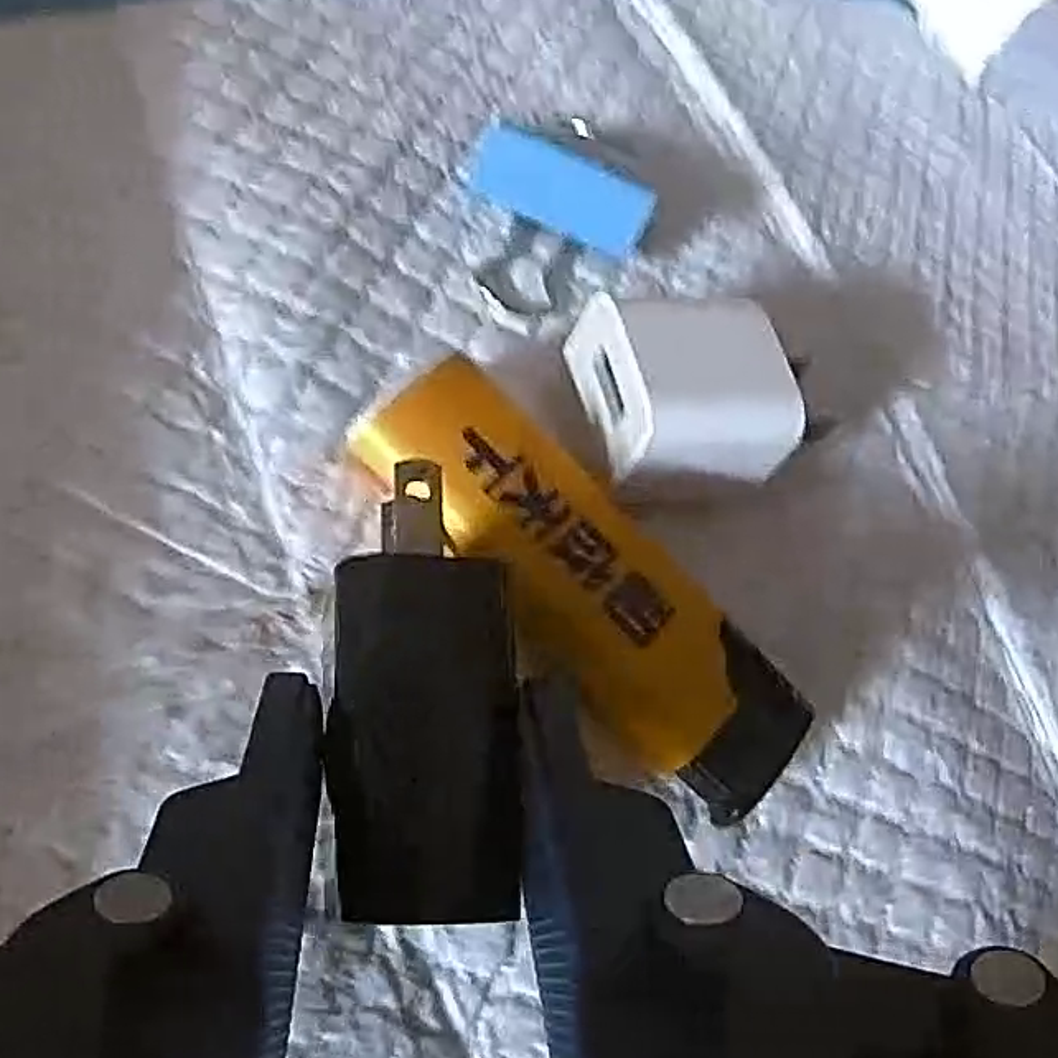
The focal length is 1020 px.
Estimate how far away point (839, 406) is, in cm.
18.2
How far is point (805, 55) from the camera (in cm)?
23.5
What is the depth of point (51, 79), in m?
0.174
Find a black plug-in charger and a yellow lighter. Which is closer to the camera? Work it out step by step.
Black plug-in charger: at (424, 692), depth ≈ 11.0 cm
Yellow lighter: at (607, 603), depth ≈ 13.8 cm
Compare the depths: 11.0 < 13.8
Closer to the camera: black plug-in charger
